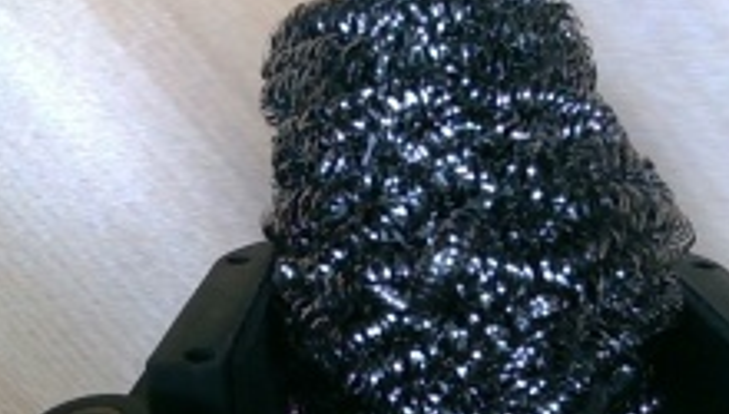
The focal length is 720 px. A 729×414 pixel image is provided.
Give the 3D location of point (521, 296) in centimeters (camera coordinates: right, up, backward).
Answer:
(1.6, -0.9, -7.2)

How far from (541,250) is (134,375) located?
9.5cm

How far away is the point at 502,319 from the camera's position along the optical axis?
0.234ft

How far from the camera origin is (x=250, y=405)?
0.08 metres

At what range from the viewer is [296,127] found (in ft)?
0.27

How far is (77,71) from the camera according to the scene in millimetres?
139

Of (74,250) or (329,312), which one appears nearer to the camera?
(329,312)

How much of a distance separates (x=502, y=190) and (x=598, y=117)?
0.01 m

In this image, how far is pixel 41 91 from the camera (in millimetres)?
139

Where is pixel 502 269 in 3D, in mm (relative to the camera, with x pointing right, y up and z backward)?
(14, -6, -72)

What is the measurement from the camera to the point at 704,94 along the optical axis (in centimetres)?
13.2

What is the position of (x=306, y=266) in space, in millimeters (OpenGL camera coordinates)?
(-6, -7, -79)

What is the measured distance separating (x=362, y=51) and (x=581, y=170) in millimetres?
27

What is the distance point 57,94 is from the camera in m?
0.14

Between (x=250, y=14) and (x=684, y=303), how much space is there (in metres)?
0.09

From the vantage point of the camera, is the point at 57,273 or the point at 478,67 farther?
the point at 57,273

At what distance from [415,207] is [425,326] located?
0.48 inches

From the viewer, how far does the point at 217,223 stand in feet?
0.45

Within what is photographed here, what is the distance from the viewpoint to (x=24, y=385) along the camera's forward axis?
0.14m

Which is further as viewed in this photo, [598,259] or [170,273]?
[170,273]
